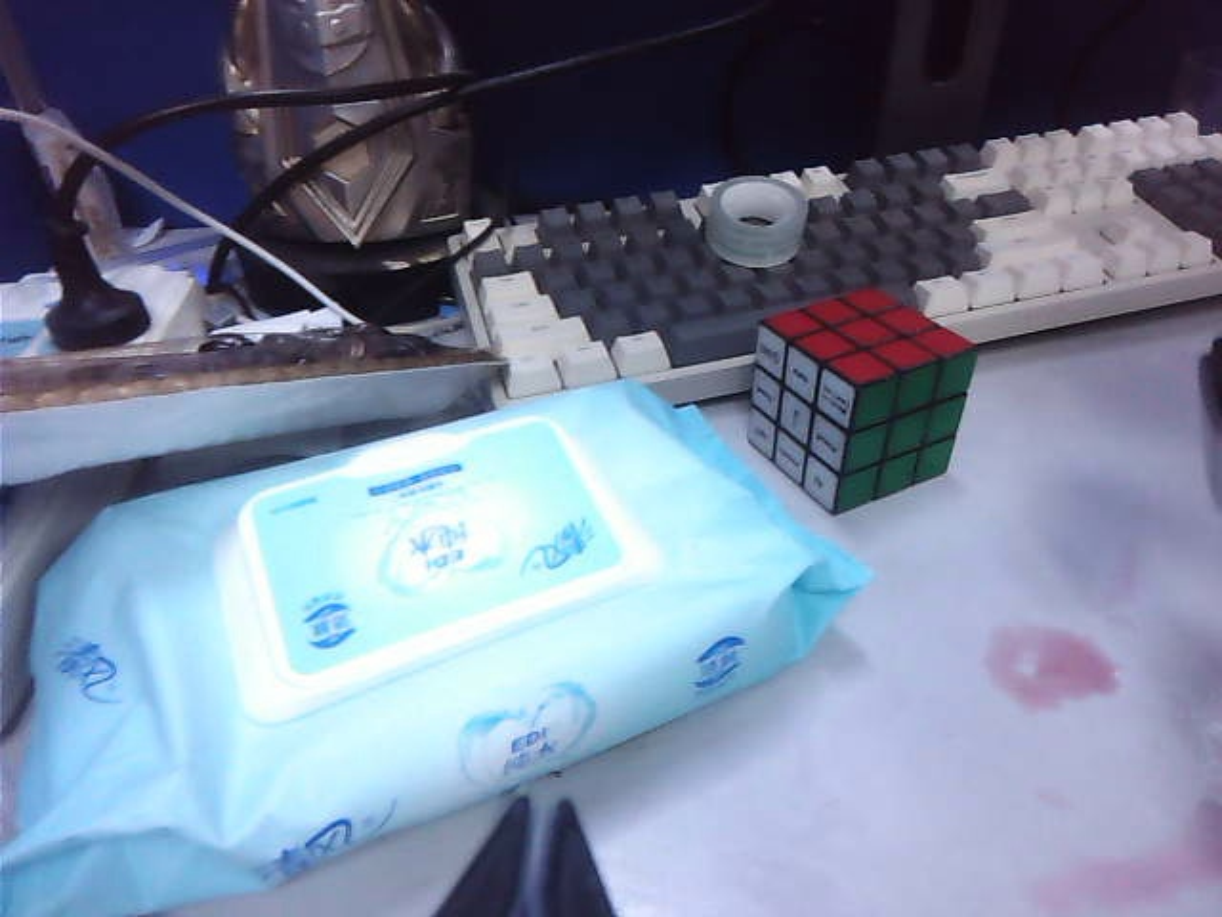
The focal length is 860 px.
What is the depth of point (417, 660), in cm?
20.6
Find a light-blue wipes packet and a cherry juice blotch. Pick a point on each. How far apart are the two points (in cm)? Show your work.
Light-blue wipes packet: pixel (382, 631), depth ≈ 21.0 cm
Cherry juice blotch: pixel (1045, 667), depth ≈ 26.3 cm
Difference across the image ≈ 18.6 cm
Depth difference = 26.3 − 21.0 = 5.3 cm
Distance = √(difference across the image² + depth difference²) = √(18.6² + 5.3²) = 19.3 cm
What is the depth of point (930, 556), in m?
0.304
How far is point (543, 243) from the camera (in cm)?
40.5
